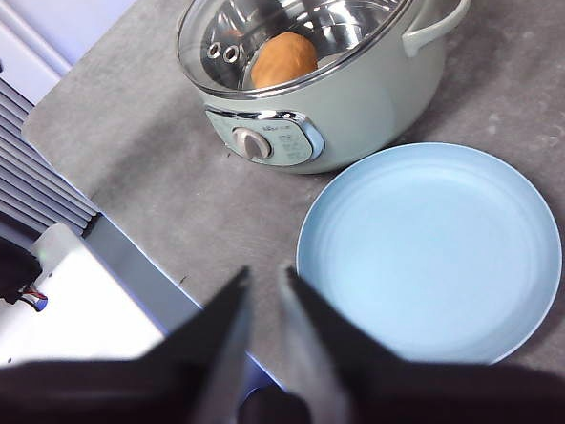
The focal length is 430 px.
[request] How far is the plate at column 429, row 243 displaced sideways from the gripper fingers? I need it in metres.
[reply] right: 0.137 m
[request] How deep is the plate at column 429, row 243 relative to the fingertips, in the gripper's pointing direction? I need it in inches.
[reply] 8.1 in
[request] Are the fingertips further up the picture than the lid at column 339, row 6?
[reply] no
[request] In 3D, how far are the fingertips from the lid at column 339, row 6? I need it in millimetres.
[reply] 418 mm
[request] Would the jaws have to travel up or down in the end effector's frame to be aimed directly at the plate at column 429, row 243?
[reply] down
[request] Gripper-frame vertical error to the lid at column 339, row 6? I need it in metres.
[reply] up: 0.092 m
